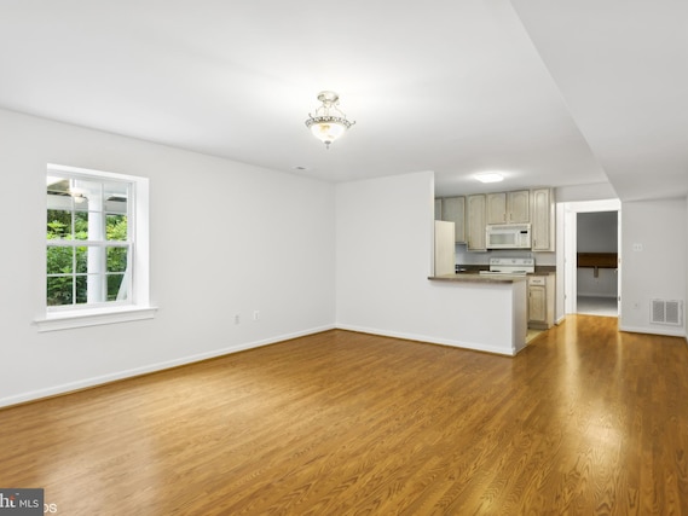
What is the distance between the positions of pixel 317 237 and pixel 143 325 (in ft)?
9.57

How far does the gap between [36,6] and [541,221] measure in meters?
6.88

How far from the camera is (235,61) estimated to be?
2456 mm

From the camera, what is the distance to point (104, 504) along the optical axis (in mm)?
2015

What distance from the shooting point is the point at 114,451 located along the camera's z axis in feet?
8.44

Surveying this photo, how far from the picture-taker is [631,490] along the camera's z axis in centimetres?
210

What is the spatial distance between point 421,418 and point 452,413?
278 millimetres

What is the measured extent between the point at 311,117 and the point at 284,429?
91.6 inches

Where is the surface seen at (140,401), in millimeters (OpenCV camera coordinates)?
(-1726, 1223, 3437)

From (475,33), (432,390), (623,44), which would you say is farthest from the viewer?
(432,390)

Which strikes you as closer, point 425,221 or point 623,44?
point 623,44

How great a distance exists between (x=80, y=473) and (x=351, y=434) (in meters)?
1.64

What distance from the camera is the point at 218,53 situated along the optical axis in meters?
2.37

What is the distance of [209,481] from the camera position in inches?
87.6

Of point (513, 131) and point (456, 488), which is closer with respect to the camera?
point (456, 488)

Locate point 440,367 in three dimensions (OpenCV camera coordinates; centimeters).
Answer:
(107, 122, 444)

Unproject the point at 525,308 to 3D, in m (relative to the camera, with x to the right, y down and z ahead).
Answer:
(2.48, 0.69, 5.49)

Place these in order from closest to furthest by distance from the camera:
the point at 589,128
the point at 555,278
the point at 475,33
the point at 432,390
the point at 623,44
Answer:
the point at 623,44
the point at 475,33
the point at 589,128
the point at 432,390
the point at 555,278

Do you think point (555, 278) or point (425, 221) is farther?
point (555, 278)

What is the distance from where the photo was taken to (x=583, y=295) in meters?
11.1

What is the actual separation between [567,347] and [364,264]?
3.05 meters

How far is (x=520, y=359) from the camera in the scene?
4.78 meters

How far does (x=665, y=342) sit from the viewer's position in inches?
219
